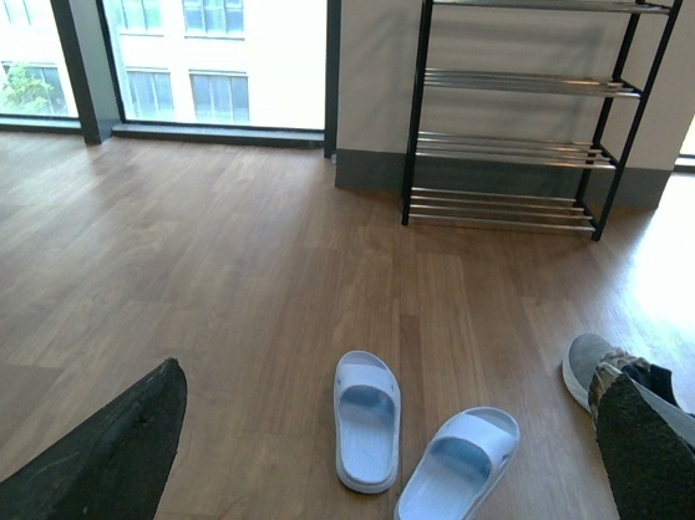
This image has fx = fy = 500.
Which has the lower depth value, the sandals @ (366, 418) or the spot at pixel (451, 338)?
That's the sandals @ (366, 418).
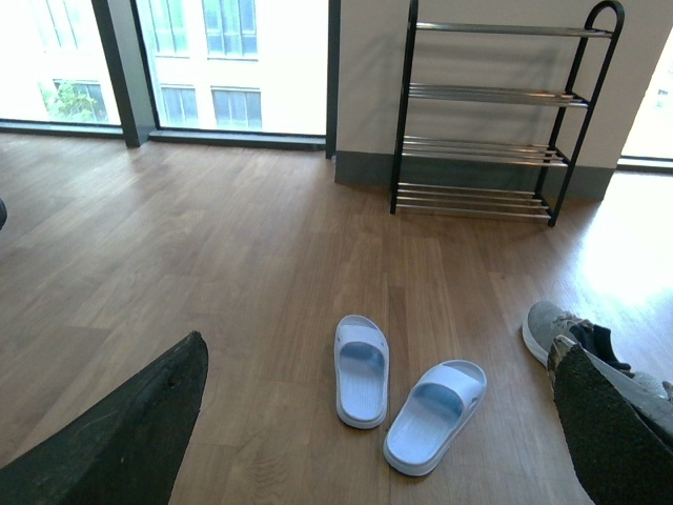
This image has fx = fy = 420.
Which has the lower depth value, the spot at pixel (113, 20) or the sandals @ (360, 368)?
That's the sandals @ (360, 368).
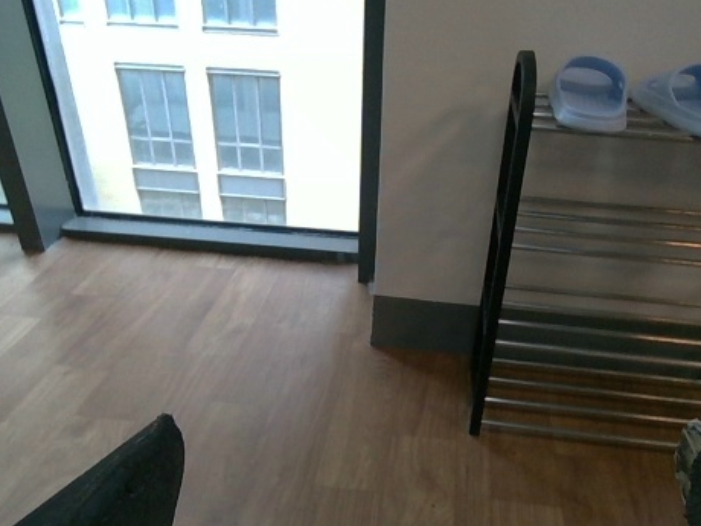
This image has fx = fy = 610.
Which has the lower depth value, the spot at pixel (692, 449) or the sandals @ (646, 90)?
That's the spot at pixel (692, 449).
